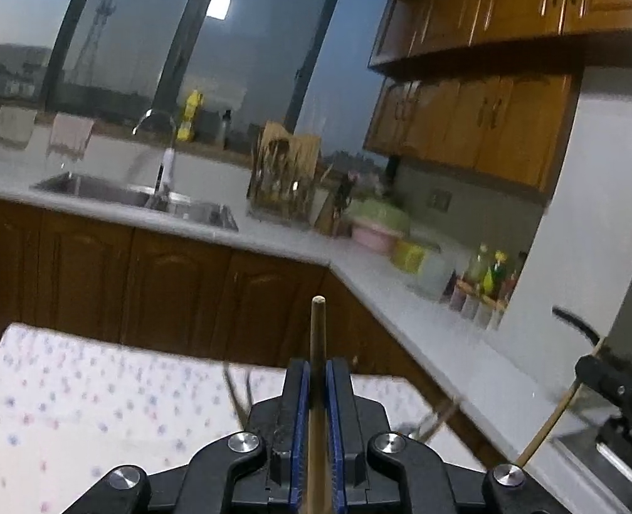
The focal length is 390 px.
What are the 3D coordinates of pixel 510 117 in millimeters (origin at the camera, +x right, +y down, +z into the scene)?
(604, -441, 1046)

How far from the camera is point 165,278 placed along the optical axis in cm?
126.6

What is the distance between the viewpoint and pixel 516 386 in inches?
30.61

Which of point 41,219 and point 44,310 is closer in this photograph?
point 41,219

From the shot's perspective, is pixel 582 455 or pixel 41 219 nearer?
pixel 582 455

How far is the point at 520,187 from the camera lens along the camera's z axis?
1041 mm

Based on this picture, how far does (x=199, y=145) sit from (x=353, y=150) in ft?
2.747

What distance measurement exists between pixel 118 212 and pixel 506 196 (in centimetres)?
141.4

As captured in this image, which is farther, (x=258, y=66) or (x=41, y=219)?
(x=258, y=66)

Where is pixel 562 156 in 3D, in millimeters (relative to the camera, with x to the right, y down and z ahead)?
(681, -284, 892)

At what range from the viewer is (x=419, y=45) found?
1395mm

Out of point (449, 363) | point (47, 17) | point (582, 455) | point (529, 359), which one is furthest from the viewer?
point (47, 17)

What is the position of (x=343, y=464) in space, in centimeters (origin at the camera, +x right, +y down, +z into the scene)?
(0.6, 4.4, 7.4)

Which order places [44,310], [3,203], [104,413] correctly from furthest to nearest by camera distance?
[44,310] → [3,203] → [104,413]

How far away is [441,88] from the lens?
4.657ft

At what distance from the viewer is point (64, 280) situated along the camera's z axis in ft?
3.772

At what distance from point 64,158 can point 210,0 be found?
1.066 m

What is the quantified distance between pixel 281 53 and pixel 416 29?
2.366 ft

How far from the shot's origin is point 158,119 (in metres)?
1.648

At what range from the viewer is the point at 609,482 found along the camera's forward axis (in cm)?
45.2

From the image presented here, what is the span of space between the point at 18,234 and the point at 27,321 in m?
0.335

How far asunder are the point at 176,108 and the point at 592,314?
1.884 metres

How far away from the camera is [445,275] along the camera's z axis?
127.6 centimetres
